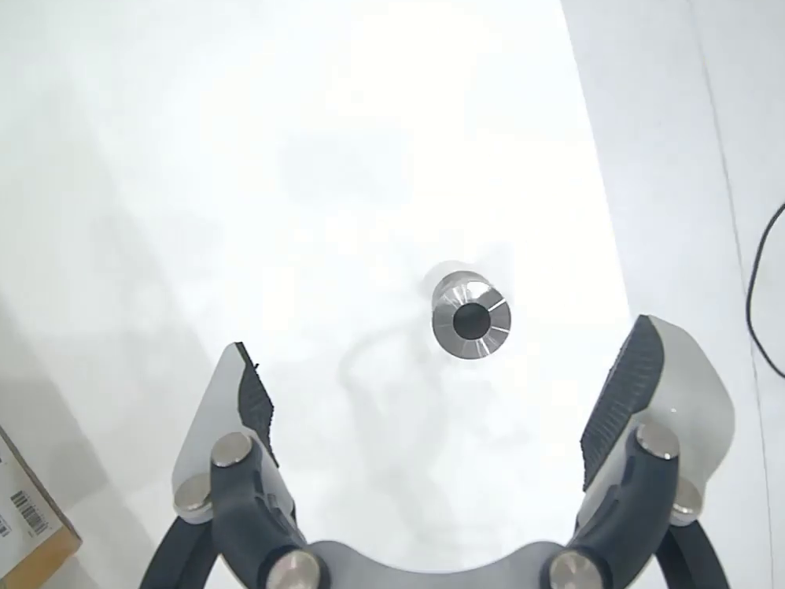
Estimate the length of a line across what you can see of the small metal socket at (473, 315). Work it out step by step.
Real size ≈ 3.8 cm
Endpoints: (432, 315), (510, 315)
Apparent size = 510 - 432 = 78 px
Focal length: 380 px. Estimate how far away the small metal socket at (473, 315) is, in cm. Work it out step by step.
Depth = focal length · real size / apparent size = 380 · 3.8 / 78 = 18.5 cm
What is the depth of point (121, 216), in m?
0.22
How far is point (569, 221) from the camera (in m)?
0.23
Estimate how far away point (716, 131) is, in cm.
76.3
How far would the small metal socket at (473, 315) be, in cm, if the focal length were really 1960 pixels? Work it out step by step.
Depth = focal length · real size / apparent size = 1960 · 3.8 / 78 = 95.5 cm
